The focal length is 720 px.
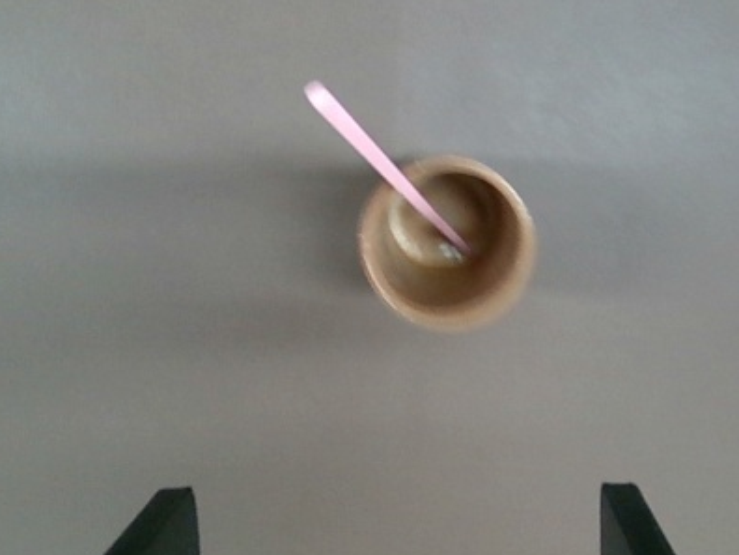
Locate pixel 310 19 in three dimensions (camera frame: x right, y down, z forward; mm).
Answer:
(-36, -159, 443)

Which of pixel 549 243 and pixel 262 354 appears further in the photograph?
pixel 262 354

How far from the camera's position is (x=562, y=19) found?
1.399ft

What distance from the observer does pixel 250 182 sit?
468 mm

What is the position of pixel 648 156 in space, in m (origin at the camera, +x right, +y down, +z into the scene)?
(0.176, -0.077, 0.437)

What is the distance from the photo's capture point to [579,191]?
44.6 cm

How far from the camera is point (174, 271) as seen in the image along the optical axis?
1.592ft

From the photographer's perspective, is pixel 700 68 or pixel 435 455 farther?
pixel 435 455

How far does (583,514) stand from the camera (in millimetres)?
489

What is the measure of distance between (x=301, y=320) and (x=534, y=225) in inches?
6.45

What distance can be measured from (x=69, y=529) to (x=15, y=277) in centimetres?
17.9

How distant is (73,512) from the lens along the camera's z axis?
0.527 m

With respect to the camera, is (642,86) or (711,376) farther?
(711,376)

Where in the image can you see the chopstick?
(376,157)

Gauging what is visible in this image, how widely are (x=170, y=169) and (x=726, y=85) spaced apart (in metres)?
0.355

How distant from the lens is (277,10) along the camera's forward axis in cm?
44.4

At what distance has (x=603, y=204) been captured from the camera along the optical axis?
44.6cm

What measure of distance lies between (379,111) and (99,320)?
23.0cm
